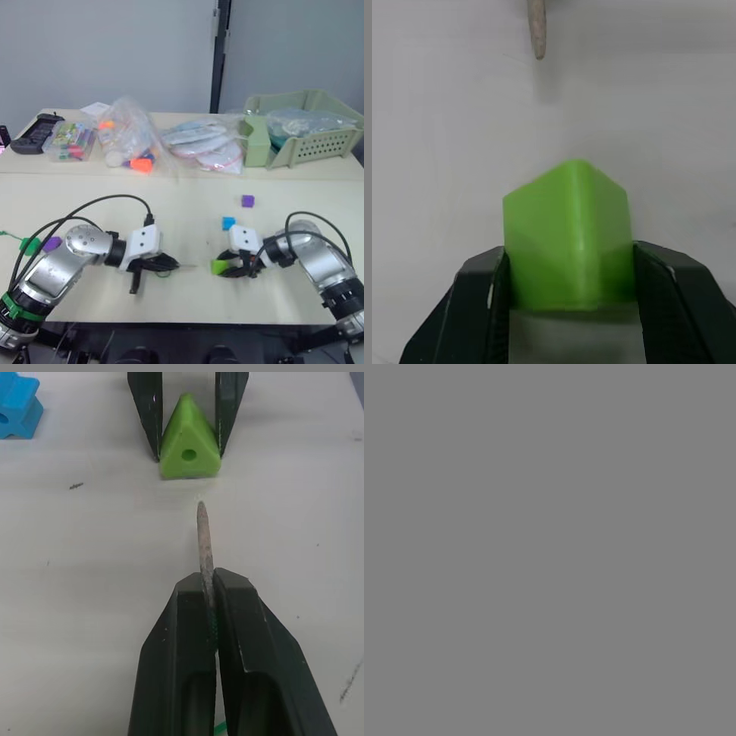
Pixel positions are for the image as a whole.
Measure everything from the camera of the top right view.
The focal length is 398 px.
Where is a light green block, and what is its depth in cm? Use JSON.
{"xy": [569, 236], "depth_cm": 7.9}
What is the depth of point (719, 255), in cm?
9.9
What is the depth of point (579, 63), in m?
0.12
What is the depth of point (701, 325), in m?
0.06
